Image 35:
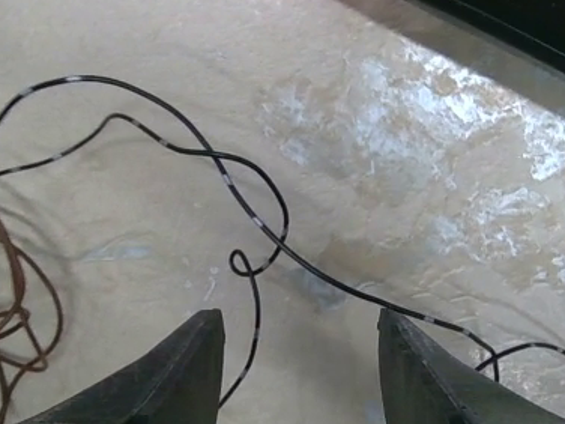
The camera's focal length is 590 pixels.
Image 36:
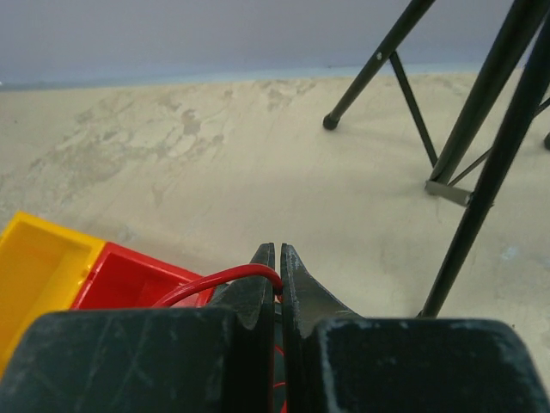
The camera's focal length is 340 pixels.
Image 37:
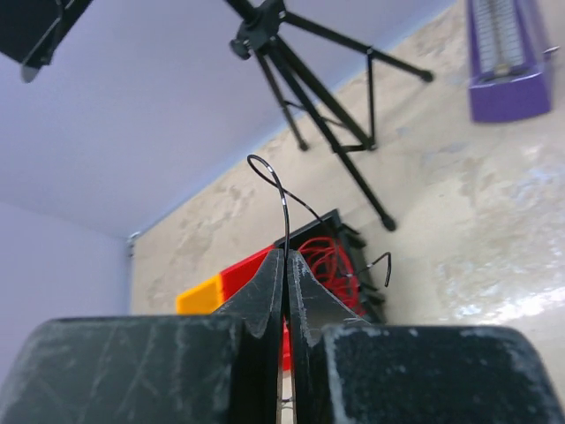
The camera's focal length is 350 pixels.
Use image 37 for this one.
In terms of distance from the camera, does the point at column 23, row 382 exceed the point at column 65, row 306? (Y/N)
N
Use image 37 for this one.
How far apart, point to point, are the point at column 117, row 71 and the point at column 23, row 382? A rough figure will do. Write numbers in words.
seven hundred twenty-one millimetres
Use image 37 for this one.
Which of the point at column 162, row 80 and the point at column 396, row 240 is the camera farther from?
the point at column 162, row 80
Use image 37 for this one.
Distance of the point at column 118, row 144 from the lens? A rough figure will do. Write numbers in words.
seven hundred fifty-four millimetres
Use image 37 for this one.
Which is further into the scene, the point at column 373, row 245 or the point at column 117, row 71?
the point at column 117, row 71
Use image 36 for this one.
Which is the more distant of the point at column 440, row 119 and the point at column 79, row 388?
the point at column 440, row 119
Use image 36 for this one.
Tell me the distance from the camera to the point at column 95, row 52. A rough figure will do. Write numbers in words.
five hundred eighteen millimetres
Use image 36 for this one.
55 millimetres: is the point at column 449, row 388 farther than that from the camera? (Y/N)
N
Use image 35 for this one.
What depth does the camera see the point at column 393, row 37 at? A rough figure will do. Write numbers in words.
one hundred seventy-nine millimetres
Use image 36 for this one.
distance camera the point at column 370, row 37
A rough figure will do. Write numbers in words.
four hundred fifty millimetres
